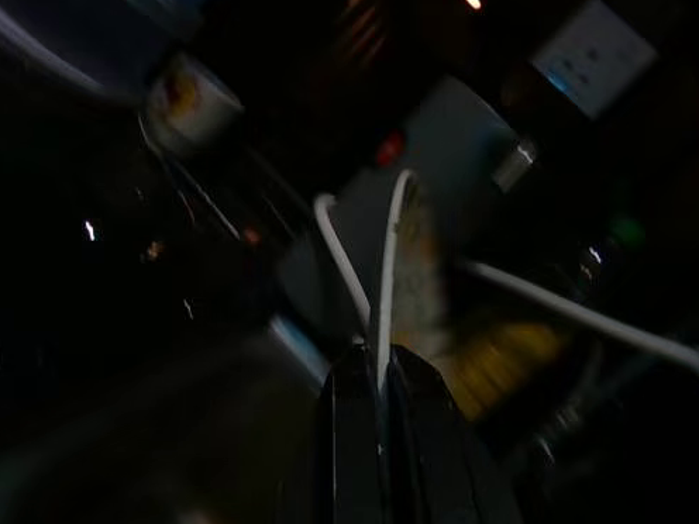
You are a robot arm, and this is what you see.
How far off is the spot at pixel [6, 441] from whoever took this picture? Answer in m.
Somewhere near 0.197 m.

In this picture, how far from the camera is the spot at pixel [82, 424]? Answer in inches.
It's roughly 9.9 in from the lens.

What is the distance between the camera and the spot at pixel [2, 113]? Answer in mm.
345 mm or so.

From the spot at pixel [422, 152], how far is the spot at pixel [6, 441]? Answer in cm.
They're about 35.2 cm apart.

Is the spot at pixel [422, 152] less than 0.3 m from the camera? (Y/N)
N

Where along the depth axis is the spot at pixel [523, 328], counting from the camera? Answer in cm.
Approximately 48.2 cm.

